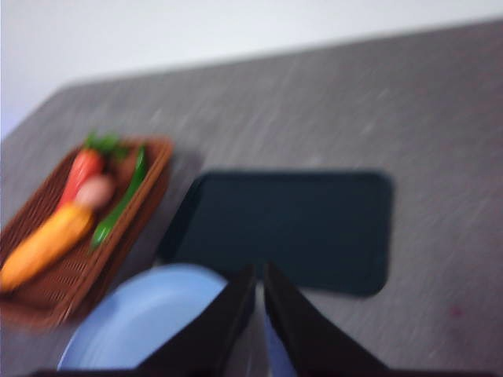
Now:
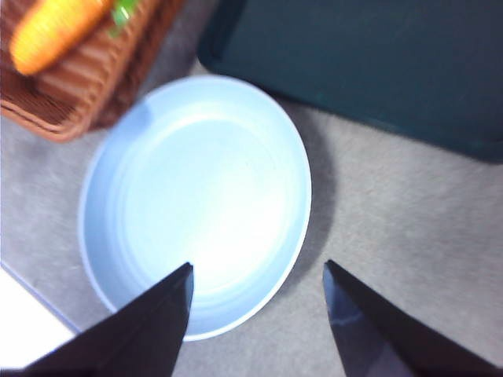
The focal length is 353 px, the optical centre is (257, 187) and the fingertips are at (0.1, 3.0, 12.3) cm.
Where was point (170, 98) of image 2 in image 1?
[135, 288]
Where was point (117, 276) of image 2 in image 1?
out of view
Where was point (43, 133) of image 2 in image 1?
[22, 329]
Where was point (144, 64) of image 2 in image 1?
[113, 268]
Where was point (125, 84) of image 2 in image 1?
[98, 283]
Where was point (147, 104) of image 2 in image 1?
[115, 296]
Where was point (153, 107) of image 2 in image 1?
[120, 297]
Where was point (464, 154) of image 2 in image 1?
[344, 296]
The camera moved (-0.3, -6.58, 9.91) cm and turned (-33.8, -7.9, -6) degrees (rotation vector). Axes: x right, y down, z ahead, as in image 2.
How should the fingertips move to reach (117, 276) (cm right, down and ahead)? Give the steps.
Match in image 1: out of view, so can't triangulate
Depth by eye: about 29.6 cm
Right of the camera = (x - centre x) * depth / focal length = (117 - 257) * 29.6 / 353 = -11.7 cm
Down from the camera = (y - centre y) * depth / focal length = (276 - 187) * 29.6 / 353 = 7.5 cm
From the fingertips = (right, down, depth) - fingertips = (-11.7, 7.5, 29.6) - (0.1, 3.0, 12.3) = (-11.8, 4.5, 17.3) cm
If I closed now, would that point be between the fingertips? no
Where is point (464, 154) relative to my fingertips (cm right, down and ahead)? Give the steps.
Match in image 1: (344, 296)
Lens distortion: small
Corrected for the turn = (344, 296) rotated by (33.8, 7.9, 6) degrees = (397, 93)
Shift in x = 397 - 464 = -67 px
Pixels from centre = 397 - 257 = 140 px
Depth = (focal length * move right - pixels from centre * move ahead) / shift = (353 * (-0.3) - 140 * 9.91) / (-67) = (-105.9 - 1387.4) / (-67) = -1493.3 / (-67) = 22.3 cm
Right of the camera = (x - centre x) * depth / focal length = (464 - 257) * 22.3 / 353 = 13.1 cm
Down from the camera = (y - centre y) * depth / focal length = (154 - 187) * 22.3 / 353 = -2.1 cm
From the fingertips = (right, down, depth) - fingertips = (13.1, -2.1, 22.3) - (0.1, 3.0, 12.3) = (13.0, -5.1, 10.0) cm
If I closed now, would that point be between the fingertips? no
